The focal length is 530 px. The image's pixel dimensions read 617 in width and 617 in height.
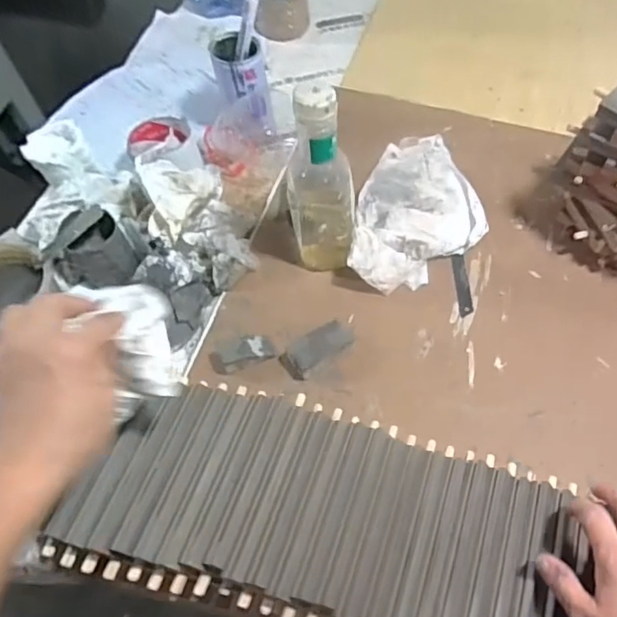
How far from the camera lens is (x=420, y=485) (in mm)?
414

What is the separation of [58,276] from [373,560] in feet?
1.73

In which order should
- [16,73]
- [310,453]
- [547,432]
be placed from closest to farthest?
1. [310,453]
2. [547,432]
3. [16,73]

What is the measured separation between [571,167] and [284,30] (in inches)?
23.30

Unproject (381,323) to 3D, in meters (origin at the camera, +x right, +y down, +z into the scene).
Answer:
(0.092, 0.021, 0.643)

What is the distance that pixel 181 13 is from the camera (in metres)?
1.08

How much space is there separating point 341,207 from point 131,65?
1.755ft

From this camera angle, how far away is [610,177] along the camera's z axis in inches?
22.75

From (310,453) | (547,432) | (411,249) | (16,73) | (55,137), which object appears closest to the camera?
(310,453)

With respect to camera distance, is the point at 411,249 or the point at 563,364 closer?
the point at 563,364

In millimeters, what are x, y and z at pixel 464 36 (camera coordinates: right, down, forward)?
(272, -435, 969)

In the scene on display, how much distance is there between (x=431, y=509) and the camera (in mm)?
402

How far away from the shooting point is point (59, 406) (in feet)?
1.17

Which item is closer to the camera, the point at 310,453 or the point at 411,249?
the point at 310,453

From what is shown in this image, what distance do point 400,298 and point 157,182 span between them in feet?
1.01

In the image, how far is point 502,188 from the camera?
2.522 feet

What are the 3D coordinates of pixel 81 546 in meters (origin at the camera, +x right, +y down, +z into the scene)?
(-0.172, 0.187, 0.418)

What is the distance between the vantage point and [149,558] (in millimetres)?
409

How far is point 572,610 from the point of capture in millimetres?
310

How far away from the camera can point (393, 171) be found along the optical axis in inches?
28.23

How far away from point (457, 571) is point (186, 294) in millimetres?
468

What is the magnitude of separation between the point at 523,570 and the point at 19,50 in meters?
1.93

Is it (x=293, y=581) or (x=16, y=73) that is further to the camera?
(x=16, y=73)
